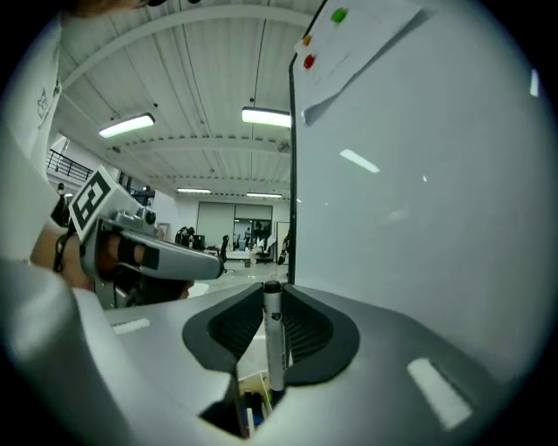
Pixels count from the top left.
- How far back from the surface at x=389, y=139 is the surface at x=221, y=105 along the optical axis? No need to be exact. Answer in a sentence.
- That's about 134 centimeters.
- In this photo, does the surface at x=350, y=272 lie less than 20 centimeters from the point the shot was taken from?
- yes
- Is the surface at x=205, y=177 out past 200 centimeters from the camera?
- yes
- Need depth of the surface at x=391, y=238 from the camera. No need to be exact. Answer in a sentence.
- It's 7 centimeters away.
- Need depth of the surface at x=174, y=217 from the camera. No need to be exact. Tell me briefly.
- About 426 centimeters from the camera.
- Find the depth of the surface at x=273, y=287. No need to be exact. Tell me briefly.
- About 10 centimeters from the camera.
